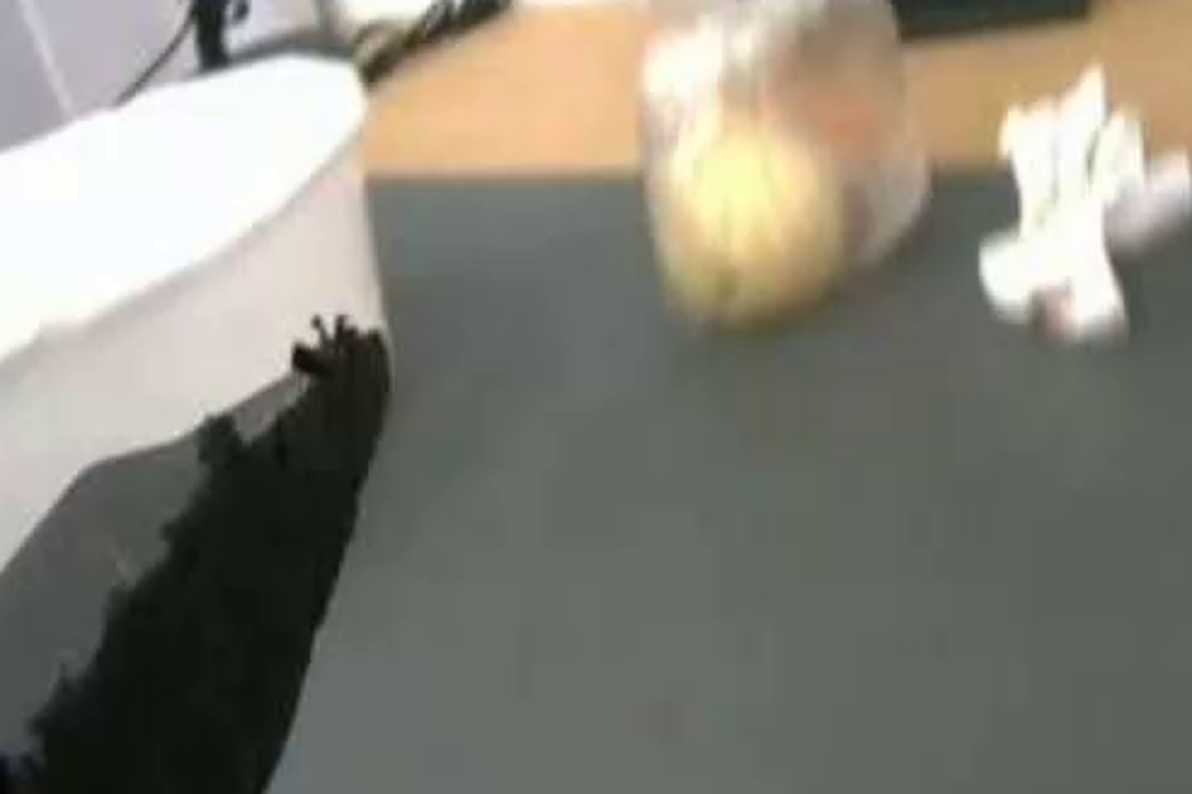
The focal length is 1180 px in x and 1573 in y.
What's the grasp width for the beige ball? Roughly is fine.
=> ~71 millimeters.
